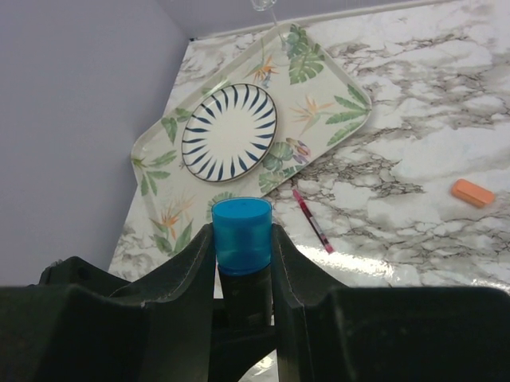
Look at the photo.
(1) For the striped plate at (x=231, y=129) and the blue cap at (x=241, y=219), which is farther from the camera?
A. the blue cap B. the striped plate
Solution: B.
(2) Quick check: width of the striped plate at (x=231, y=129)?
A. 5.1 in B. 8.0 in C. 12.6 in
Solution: B.
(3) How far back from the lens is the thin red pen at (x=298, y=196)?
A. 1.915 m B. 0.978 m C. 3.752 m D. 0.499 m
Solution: D.
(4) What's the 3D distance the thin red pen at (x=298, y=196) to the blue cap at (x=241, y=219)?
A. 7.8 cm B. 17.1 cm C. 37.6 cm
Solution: C.
